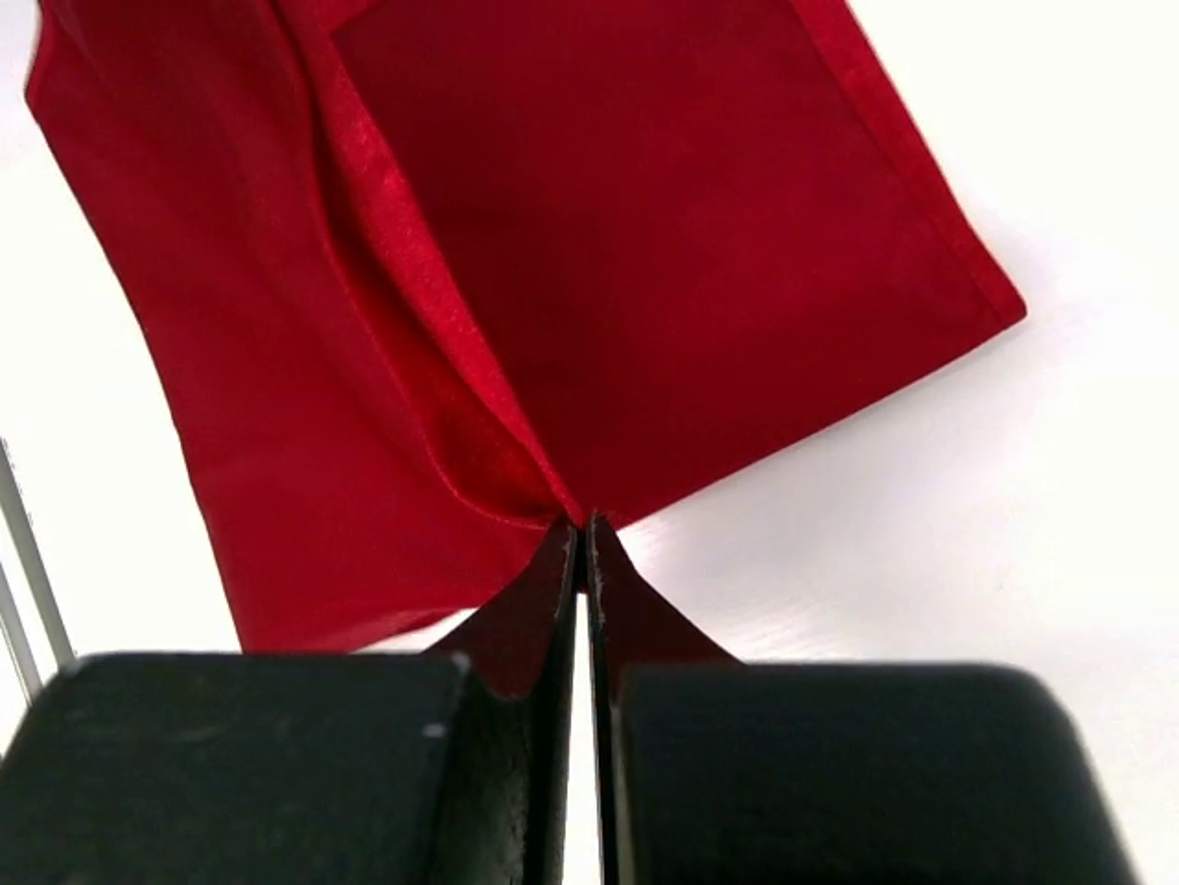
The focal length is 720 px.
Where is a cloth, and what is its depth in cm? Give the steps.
Pixel: (476, 271)
Edge pixels: (149, 346), (876, 59)
Span in the image = √((876 - 149)² + (346 - 59)²) = 782 px
True span ≈ 28.9 cm
Depth = focal length · true span / span in the image = 720 · 28.9 / 782 = 26.6 cm
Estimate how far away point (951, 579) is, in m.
0.239
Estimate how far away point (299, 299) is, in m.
0.251
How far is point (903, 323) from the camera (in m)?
0.241
